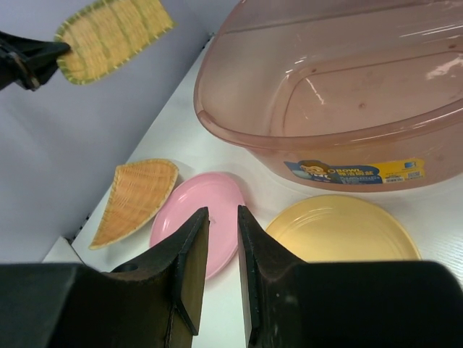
Question: Looking down the gripper's axis, how far ahead of the tips is the small label at 409,170?
1. 6.6 centimeters
2. 10.3 centimeters
Answer: 2.

Question: In the left-right direction, how far is the small label at 409,170 from the fingers?
1. right by 18.1 centimeters
2. left by 18.1 centimeters
Answer: 1.

Question: Along the approach direction, how far must the gripper still advance to reach the pink plate at 214,191?
1. 10.9 centimeters
2. 5.3 centimeters
3. 22.3 centimeters
Answer: 3.

